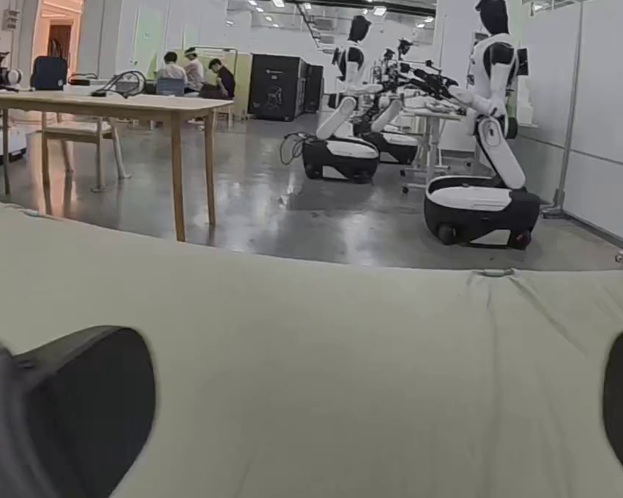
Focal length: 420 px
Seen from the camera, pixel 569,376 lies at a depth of 59 centimetres.
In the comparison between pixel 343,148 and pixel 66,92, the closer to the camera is pixel 66,92.
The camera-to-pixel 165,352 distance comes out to 65 centimetres.
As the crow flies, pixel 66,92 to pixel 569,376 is 239 centimetres.
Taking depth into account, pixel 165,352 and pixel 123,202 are 247 centimetres apart.
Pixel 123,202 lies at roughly 281 centimetres from the camera.
